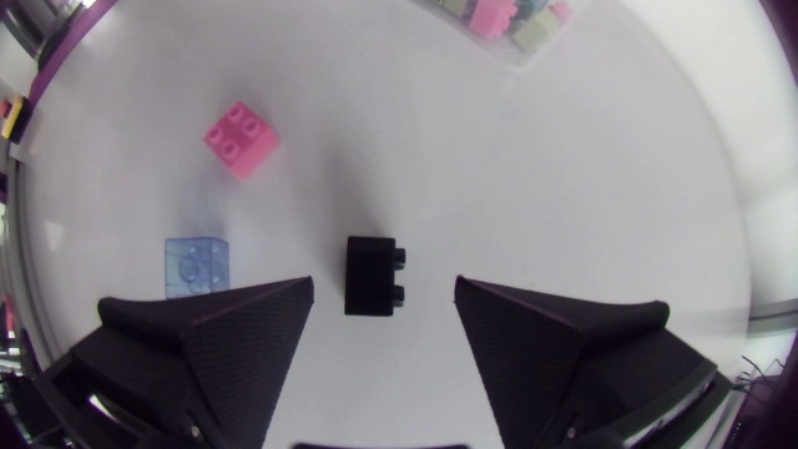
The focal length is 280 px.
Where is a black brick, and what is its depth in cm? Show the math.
Location: (372, 276)
Opposite edges: (374, 316), (376, 238)
Size in the image = √((376 - 374)² + (316 - 238)²) = 78 px
Real size ≈ 3.1 cm
Depth = focal length · real size / size in the image = 280 · 3.1 / 78 = 11.1 cm
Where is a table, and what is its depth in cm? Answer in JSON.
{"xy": [599, 162], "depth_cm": 16.6}
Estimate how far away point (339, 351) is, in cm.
12.8
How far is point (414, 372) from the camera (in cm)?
12.8
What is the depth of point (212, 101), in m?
0.156
